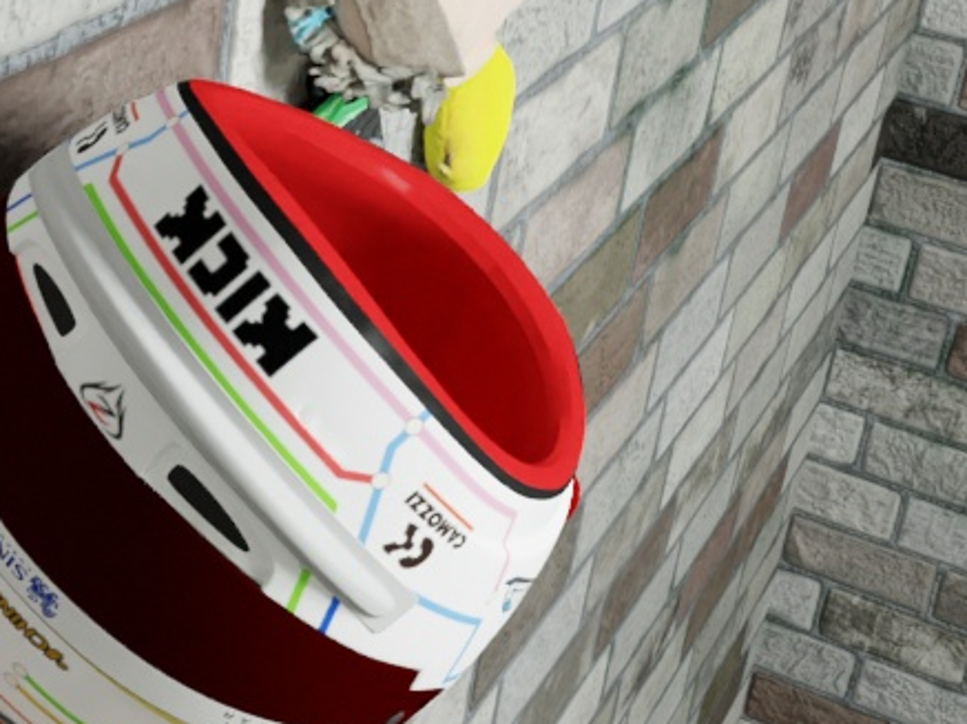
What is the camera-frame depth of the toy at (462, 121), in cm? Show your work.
Edge pixels: (510, 58), (434, 180)
True span across the view ≈ 8.4 cm
Apparent span = √((510 - 434)² + (180 - 58)²) = 144 px
Focal length ≈ 2030 px
Depth = focal length · true span / apparent span = 2030 · 8.4 / 144 = 118.4 cm
